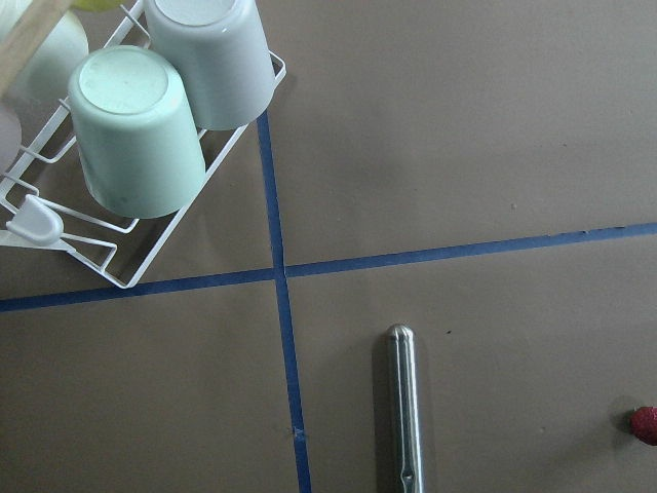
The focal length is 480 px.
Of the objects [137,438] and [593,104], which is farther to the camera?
[593,104]

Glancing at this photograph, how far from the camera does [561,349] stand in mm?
407

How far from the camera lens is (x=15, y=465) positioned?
0.38 metres

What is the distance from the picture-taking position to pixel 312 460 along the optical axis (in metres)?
0.39

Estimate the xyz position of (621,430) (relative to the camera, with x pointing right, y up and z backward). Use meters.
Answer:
(0.250, -0.155, -0.406)

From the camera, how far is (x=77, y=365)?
38.7 cm

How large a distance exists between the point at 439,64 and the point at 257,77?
0.19 meters

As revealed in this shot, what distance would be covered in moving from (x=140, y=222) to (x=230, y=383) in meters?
0.15

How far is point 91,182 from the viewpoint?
11.33 inches

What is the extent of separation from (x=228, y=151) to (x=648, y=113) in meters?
0.37

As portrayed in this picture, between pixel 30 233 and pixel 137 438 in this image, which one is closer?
pixel 30 233

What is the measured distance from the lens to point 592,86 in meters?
0.42

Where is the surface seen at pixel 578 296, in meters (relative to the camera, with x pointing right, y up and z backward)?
(0.214, -0.040, -0.409)

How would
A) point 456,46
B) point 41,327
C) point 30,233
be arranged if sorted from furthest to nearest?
point 456,46, point 41,327, point 30,233

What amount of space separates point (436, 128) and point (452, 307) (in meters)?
0.15

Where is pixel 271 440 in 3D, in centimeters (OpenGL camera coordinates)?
(-4.7, -15.7, -39.2)

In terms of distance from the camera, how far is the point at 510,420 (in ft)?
1.32

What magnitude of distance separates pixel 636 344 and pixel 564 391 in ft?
0.25

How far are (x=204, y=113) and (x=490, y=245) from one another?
0.837ft

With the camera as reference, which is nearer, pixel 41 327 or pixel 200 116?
pixel 200 116

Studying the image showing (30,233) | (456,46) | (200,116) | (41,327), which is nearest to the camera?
(30,233)

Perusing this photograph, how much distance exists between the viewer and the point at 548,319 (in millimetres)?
407

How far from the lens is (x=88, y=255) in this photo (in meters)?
0.39
